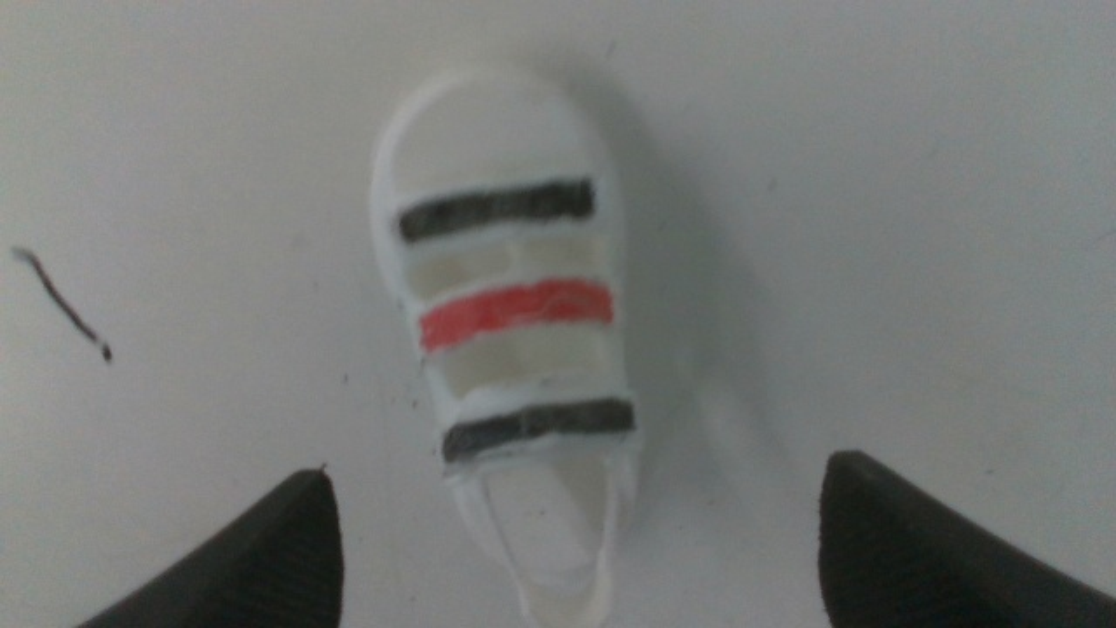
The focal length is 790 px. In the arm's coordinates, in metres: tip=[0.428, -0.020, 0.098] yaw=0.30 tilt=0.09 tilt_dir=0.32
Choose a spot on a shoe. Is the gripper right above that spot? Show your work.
Shoe: pixel (515, 377)
Spot straight below the gripper: (560, 366)
Error right in the image ≈ -0.010 m
Error up in the image ≈ -0.002 m
Image right, in the arm's axes = (cos(yaw), sin(yaw)) = (cos(0.30), sin(0.30)) = (0.955, 0.296)
Image up, in the arm's axes = (-sin(yaw), cos(yaw)) = (-0.296, 0.955)
Move = error right · image right + error up · image up = -0.010 · (0.955, 0.296) + (-0.002) · (-0.296, 0.955) = (-0.009, -0.005) m
Goal = tip + move = (0.428, -0.020) + (-0.009, -0.005) = (0.419, -0.025) m
Length of the move = √((-0.009)² + (-0.005)²) = 0.010 m
Lined up (within 0.02 m)? 0.010 < 0.02, so yes
